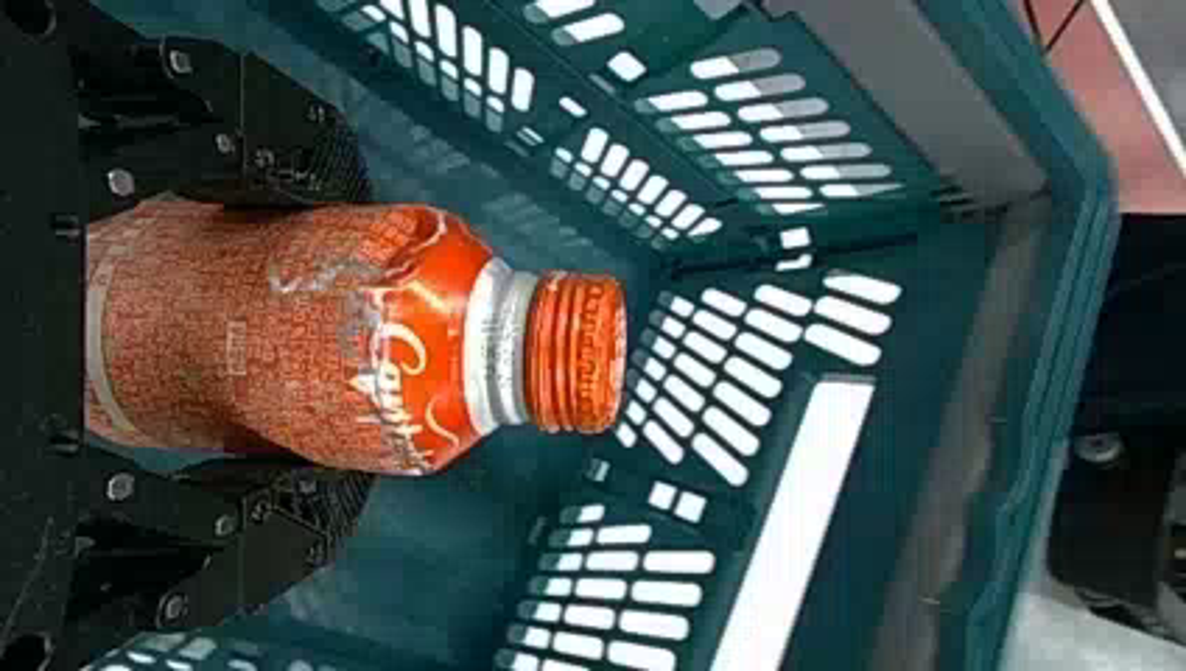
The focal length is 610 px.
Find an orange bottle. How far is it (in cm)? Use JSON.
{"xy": [331, 331], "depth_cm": 12.7}
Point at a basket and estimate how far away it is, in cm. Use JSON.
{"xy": [818, 160], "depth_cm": 24.2}
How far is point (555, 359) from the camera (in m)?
0.133
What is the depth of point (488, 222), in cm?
34.9
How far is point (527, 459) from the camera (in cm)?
36.2
